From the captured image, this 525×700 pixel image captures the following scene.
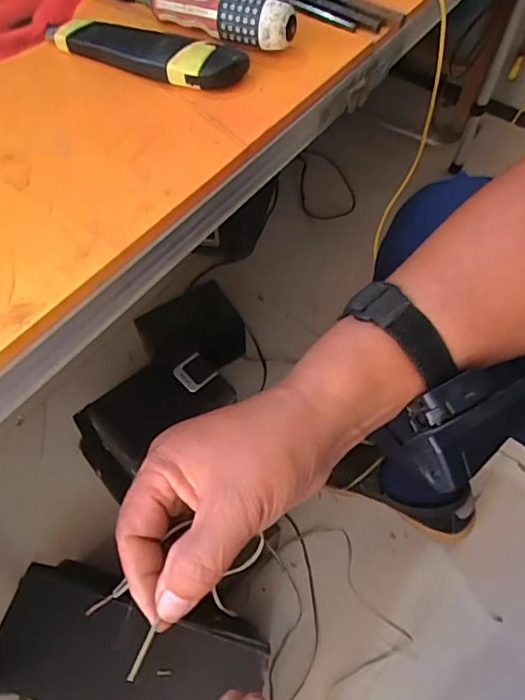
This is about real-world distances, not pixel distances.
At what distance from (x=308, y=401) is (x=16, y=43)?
353mm

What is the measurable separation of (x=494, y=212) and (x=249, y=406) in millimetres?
170

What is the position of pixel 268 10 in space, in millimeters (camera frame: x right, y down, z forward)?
(4, -224, 338)

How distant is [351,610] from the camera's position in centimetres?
64.0

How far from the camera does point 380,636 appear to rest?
0.653 meters

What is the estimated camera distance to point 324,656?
24.50 inches

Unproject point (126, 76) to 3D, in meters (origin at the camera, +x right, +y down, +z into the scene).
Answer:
(-0.095, -0.191, 0.358)

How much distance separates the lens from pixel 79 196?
0.297 meters

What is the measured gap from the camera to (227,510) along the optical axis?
23.2 centimetres

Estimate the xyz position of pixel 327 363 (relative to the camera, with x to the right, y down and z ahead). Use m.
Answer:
(0.033, 0.007, 0.267)

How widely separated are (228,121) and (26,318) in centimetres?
18.1

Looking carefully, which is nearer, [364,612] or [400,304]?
[400,304]

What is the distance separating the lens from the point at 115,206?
0.293m

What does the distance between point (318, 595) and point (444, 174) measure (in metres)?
0.843

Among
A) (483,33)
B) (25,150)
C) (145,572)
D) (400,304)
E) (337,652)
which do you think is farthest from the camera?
(483,33)

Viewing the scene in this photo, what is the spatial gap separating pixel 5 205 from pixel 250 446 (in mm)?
196

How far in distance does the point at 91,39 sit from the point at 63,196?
145mm

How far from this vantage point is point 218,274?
3.476ft

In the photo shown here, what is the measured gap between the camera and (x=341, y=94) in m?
0.384

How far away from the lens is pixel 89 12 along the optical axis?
0.418 meters

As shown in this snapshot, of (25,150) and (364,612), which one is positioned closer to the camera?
(25,150)

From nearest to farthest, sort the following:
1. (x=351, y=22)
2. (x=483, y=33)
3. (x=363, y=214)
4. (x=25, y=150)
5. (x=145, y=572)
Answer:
(x=145, y=572)
(x=25, y=150)
(x=351, y=22)
(x=483, y=33)
(x=363, y=214)
